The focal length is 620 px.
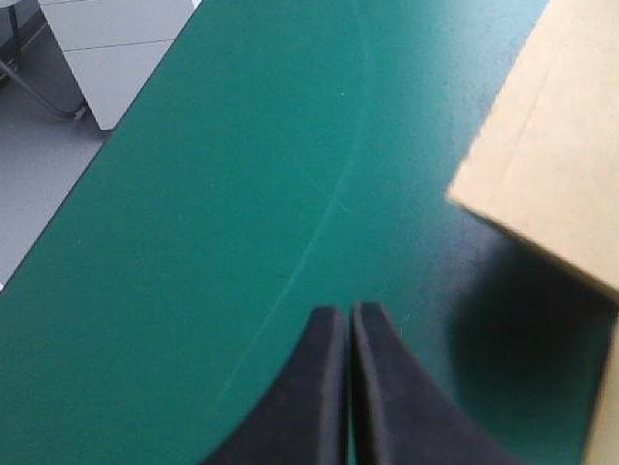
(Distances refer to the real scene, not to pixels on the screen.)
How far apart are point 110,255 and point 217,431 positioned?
15.0 centimetres

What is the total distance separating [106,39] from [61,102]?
0.54 m

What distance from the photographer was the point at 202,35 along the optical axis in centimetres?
59.4

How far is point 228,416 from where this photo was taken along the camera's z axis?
0.31 metres

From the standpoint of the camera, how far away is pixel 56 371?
349 mm

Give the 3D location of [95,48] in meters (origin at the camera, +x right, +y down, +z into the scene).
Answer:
(-0.655, -0.566, 1.922)

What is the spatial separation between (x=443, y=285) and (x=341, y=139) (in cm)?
15.0

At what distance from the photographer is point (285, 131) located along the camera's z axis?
0.46m

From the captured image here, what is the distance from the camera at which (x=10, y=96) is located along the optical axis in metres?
2.45

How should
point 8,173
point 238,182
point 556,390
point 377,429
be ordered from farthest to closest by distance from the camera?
point 8,173 > point 238,182 > point 556,390 > point 377,429

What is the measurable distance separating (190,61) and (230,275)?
27.1 cm

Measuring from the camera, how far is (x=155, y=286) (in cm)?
37.6

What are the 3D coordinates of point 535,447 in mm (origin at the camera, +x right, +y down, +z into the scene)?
(97, 92, 272)

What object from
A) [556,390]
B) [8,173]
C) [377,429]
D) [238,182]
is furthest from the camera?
[8,173]

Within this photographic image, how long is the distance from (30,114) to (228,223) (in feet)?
7.22

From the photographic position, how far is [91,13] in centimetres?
183.6

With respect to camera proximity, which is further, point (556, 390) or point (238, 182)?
point (238, 182)

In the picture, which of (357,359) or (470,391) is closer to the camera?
(357,359)

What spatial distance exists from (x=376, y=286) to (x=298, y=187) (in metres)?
0.10

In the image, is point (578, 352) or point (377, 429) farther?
point (578, 352)

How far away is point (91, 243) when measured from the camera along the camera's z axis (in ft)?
1.36

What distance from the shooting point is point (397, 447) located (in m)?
0.07

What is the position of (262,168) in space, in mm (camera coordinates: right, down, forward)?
(-33, -45, 435)
